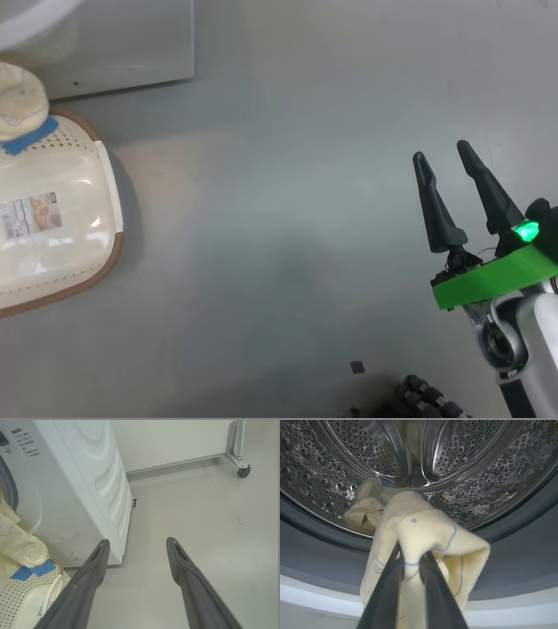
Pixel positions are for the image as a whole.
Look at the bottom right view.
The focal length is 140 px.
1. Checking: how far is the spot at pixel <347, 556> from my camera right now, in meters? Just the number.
0.189
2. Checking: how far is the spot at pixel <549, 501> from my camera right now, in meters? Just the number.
0.130
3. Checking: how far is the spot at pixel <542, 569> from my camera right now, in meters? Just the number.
0.114
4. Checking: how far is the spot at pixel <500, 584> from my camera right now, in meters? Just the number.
0.140
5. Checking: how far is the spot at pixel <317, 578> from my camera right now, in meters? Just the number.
0.155
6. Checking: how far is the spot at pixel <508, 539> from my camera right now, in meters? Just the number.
0.150
